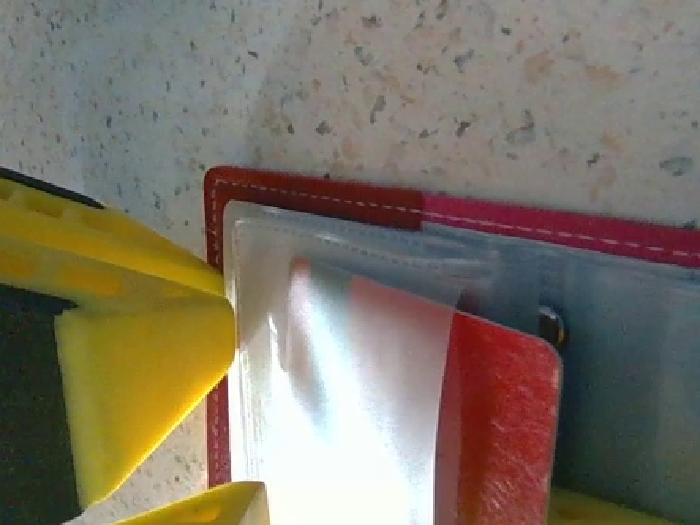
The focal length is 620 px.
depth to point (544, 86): 8 centimetres.
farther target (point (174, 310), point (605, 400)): Point (174, 310).
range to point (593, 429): 9 centimetres.
